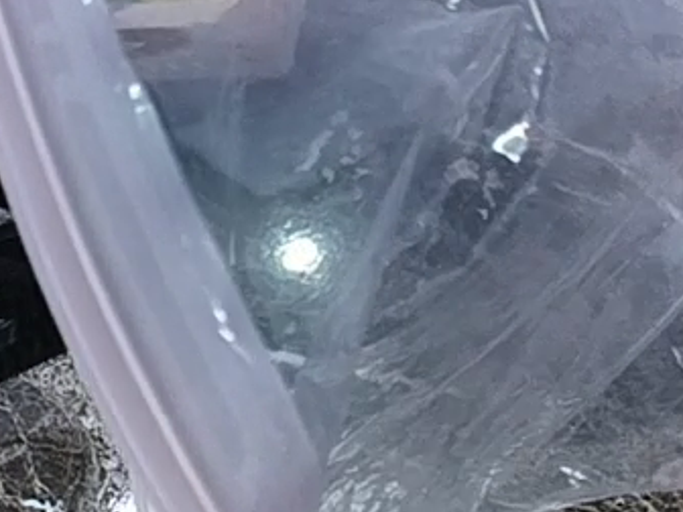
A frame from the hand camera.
As seen in the photo, which lies farther from the camera: pixel [7, 464] or pixel [586, 222]? Answer in a sentence.
Of pixel [7, 464] and pixel [586, 222], the more distant from the viewpoint is pixel [7, 464].

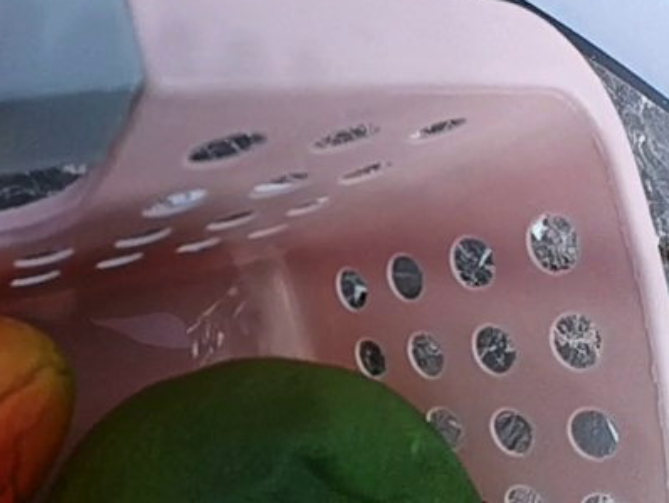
As seen in the photo, which lies farther from the camera: pixel [637, 450] or pixel [293, 295]? Answer in a sentence.
Of pixel [637, 450] and pixel [293, 295], the more distant from the viewpoint is pixel [293, 295].

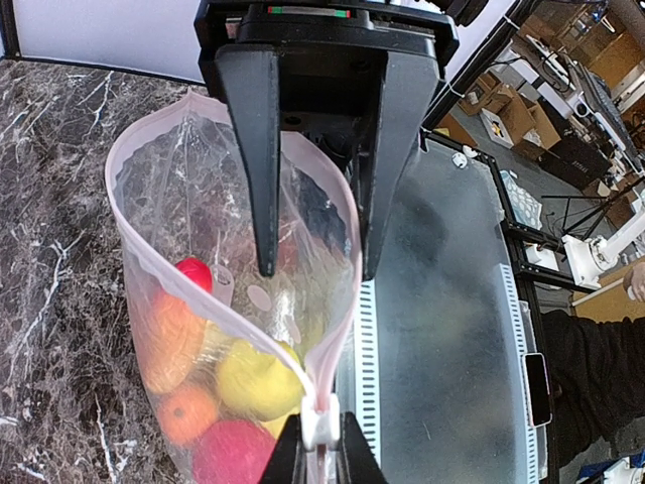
As seen in the photo, which lies farther from the camera: pixel [562, 158] or pixel [242, 62]? Answer in a sentence.
Of pixel [562, 158] and pixel [242, 62], the more distant from the viewpoint is pixel [562, 158].

